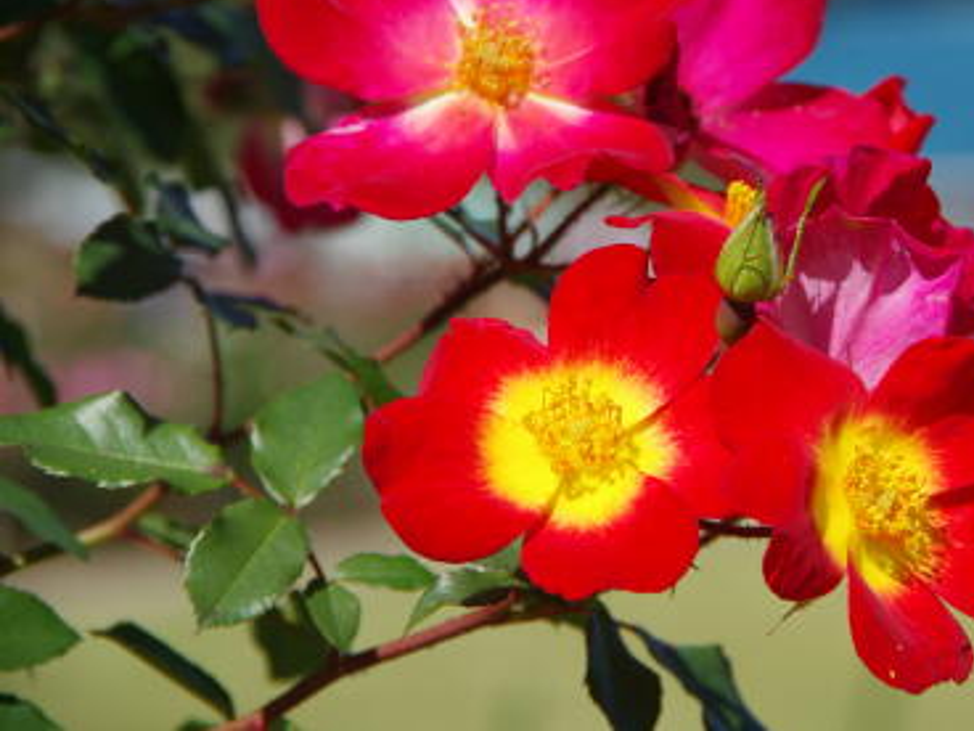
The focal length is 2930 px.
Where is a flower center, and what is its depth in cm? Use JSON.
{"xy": [893, 496], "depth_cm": 48.5}
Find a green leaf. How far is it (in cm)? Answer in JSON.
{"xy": [173, 666], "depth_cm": 55.7}
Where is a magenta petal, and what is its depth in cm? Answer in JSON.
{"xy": [395, 160], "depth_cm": 50.6}
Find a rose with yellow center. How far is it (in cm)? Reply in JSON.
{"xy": [565, 435], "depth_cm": 48.9}
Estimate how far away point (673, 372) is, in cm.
48.6
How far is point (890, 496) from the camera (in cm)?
48.5
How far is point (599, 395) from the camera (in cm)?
49.1
